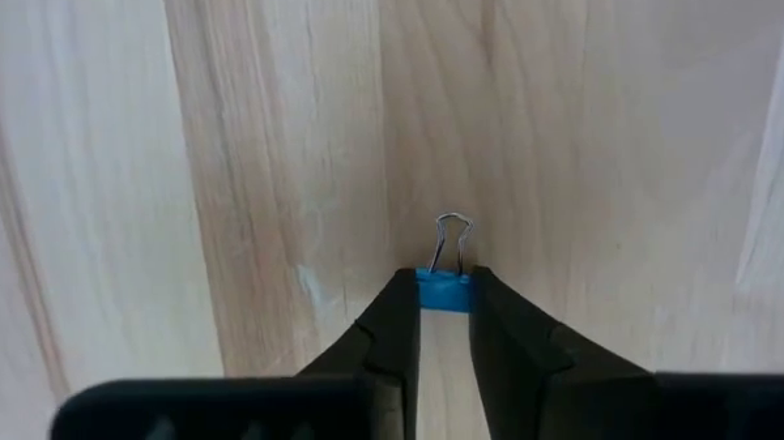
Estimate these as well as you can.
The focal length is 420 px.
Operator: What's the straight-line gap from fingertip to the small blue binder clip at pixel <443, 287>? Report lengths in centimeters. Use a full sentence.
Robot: The Euclidean distance from the gripper fingertips to the small blue binder clip at pixel <443, 287> is 0.9 cm.
